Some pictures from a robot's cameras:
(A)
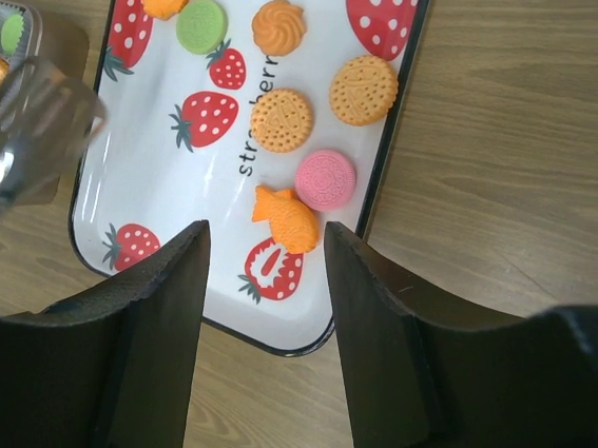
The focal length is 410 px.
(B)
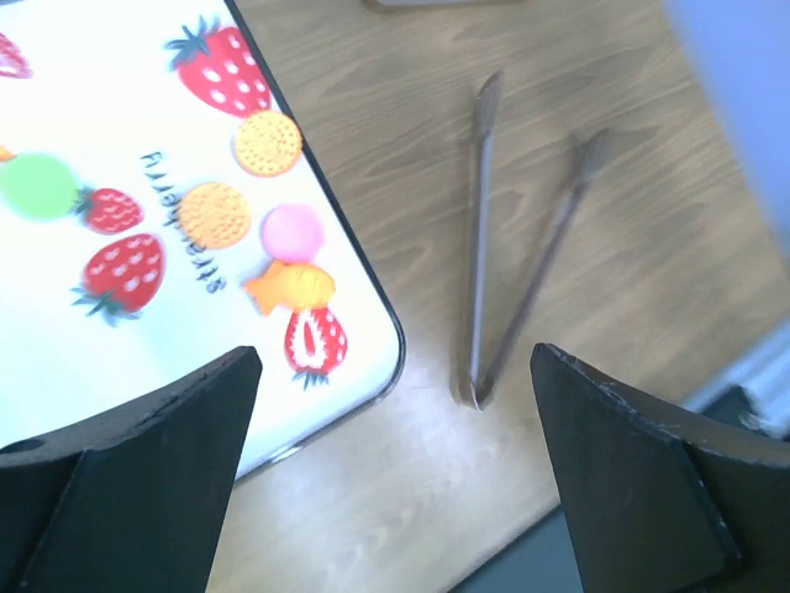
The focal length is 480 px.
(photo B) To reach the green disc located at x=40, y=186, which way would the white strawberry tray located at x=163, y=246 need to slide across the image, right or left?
Left
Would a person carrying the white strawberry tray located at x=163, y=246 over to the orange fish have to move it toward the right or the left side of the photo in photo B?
Right
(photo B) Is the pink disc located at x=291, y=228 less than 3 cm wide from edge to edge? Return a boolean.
False
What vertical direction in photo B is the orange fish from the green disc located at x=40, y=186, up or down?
Down
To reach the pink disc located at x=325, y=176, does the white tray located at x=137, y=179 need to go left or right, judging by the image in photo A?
Right
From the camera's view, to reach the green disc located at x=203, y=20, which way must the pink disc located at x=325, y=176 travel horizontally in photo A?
Left
